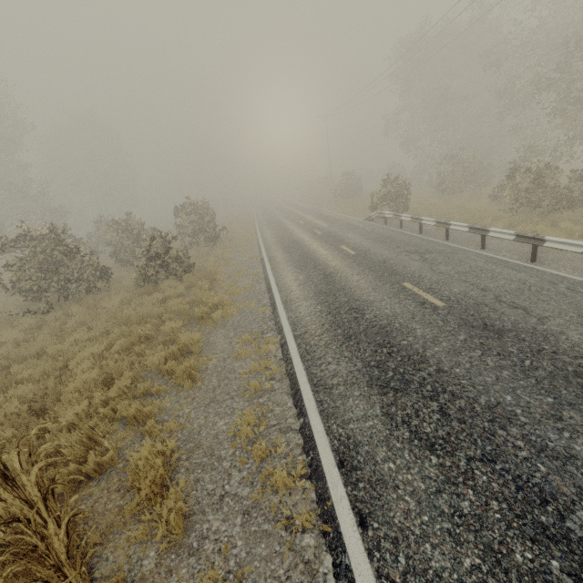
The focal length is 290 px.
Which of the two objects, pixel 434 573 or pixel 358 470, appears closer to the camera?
pixel 434 573

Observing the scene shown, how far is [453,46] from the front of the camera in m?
28.9

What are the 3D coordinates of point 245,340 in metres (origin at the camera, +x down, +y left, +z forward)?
(1.22, 1.15, 7.28)

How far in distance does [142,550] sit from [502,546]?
145 inches

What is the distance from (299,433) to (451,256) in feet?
28.0

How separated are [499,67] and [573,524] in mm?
26903

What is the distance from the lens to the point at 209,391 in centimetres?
576

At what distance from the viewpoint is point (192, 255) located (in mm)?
19016

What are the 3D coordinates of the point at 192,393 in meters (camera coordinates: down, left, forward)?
(2.01, 1.96, 5.77)

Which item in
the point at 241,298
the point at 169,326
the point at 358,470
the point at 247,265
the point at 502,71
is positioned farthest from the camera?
the point at 502,71

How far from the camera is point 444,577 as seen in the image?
8.23ft

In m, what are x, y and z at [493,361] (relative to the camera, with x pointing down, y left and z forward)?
(1.14, -3.31, 4.78)

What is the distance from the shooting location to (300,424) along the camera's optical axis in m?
4.53

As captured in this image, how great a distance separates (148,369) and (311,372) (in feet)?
13.1

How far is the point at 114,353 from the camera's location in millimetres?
7527

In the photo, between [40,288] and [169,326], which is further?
[40,288]

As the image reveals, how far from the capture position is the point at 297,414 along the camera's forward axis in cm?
472

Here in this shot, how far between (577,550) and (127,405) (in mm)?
6198

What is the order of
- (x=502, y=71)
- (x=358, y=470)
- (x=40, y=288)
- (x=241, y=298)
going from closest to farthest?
(x=358, y=470) < (x=241, y=298) < (x=40, y=288) < (x=502, y=71)

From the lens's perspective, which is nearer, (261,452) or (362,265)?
(261,452)

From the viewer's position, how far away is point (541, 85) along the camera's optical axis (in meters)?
17.2

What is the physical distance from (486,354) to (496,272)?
4320mm

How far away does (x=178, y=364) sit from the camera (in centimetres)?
675
